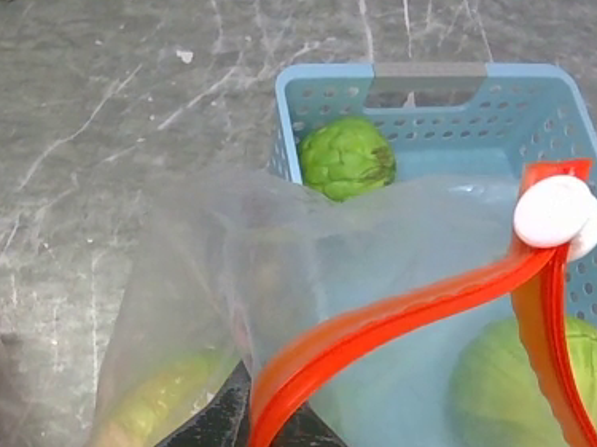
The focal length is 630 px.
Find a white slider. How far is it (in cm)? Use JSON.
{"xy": [559, 217], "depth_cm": 12.1}
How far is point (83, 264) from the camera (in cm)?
39.2
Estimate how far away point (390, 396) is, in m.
0.394
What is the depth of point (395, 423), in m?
0.391
